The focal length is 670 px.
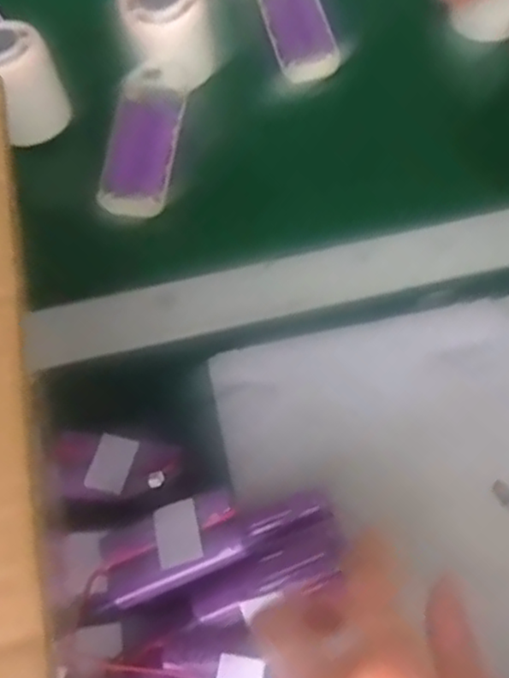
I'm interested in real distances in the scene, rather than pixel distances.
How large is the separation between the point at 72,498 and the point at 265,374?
0.121 m

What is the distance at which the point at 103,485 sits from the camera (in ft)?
1.115

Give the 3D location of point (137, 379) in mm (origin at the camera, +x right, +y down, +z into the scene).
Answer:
(-65, 24, 381)

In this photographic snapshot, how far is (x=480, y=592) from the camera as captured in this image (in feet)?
0.992

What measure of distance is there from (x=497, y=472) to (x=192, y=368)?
0.580 feet

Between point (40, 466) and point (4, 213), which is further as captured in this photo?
point (4, 213)

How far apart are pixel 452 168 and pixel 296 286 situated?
0.798 feet

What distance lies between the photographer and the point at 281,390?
365 millimetres

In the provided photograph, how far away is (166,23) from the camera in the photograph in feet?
1.548

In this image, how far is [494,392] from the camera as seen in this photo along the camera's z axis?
0.361 metres

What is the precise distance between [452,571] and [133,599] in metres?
0.153

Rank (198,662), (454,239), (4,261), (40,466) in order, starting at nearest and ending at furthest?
1. (40,466)
2. (4,261)
3. (198,662)
4. (454,239)

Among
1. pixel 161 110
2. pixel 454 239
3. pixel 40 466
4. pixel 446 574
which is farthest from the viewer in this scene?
pixel 161 110

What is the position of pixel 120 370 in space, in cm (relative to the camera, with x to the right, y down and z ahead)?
(-7.5, 1.9, 38.5)

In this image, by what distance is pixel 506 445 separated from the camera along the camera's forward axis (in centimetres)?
34.7

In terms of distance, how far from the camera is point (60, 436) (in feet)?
1.177

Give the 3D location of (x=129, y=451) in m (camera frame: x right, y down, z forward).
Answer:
(-0.065, 0.060, 0.352)

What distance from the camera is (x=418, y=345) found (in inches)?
14.71

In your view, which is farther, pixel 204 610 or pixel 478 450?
pixel 478 450

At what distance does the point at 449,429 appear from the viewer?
35.2 centimetres

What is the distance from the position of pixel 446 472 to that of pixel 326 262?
15.3 centimetres

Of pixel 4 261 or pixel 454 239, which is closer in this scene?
pixel 4 261

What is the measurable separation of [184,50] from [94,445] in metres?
0.276
